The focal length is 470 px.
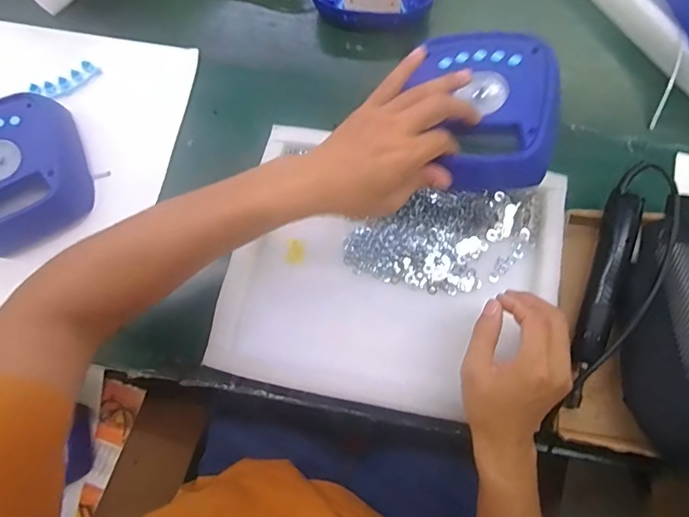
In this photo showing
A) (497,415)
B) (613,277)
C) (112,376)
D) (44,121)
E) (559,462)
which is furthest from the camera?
(112,376)

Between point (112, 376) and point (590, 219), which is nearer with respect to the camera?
point (590, 219)

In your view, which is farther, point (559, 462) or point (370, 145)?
point (559, 462)

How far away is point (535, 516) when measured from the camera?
0.420 meters

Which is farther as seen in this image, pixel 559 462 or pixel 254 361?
pixel 559 462

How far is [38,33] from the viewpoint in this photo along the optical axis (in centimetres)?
65.4

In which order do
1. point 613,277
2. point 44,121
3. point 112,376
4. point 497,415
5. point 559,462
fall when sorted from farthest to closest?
point 112,376 > point 559,462 > point 44,121 > point 613,277 > point 497,415

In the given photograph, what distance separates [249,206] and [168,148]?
0.275m

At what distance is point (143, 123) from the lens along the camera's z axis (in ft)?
2.063

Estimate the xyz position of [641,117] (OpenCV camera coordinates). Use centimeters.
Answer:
(39.3, -18.6, 58.5)

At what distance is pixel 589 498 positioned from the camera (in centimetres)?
97.7

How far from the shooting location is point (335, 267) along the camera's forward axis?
537 millimetres

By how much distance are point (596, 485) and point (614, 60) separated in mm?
865

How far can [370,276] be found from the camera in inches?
21.01

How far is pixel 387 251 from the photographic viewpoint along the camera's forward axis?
21.10 inches

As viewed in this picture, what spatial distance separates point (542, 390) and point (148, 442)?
2.610 ft

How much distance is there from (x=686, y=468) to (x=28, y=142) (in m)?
0.806

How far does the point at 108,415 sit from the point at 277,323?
0.583 meters

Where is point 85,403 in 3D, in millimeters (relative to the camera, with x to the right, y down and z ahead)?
(-470, 265, 897)

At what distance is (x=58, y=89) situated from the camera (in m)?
0.639

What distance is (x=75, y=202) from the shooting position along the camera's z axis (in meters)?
0.577

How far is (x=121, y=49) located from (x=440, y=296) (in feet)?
1.718

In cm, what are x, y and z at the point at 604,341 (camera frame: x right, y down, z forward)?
(27.7, 8.9, 47.4)
